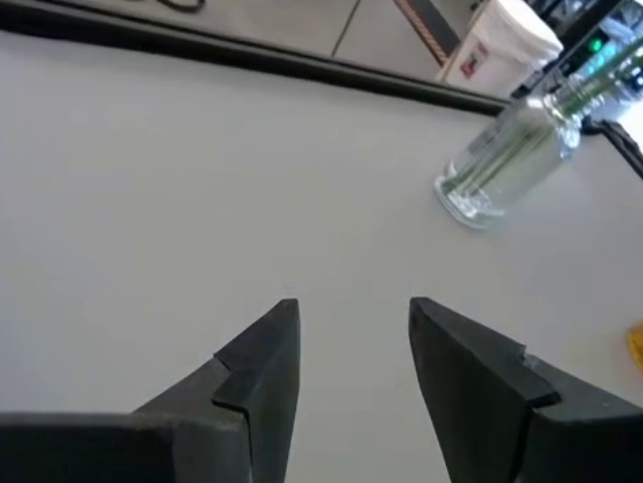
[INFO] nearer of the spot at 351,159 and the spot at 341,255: the spot at 341,255
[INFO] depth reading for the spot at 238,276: 22.9 centimeters
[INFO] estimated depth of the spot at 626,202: 58.9 centimeters
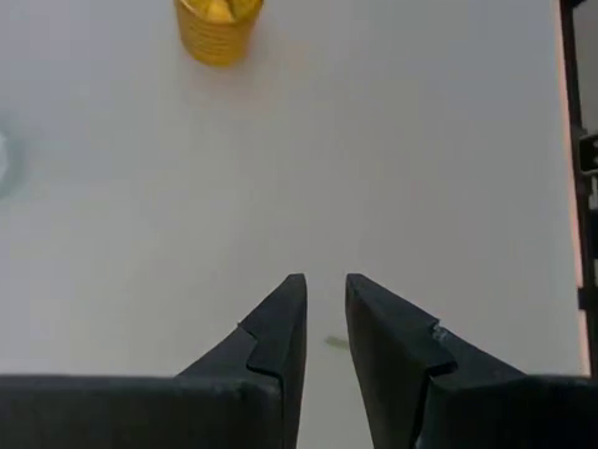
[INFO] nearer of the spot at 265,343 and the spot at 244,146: the spot at 265,343
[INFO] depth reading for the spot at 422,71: 42.4 centimeters
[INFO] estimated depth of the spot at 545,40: 47.3 centimeters
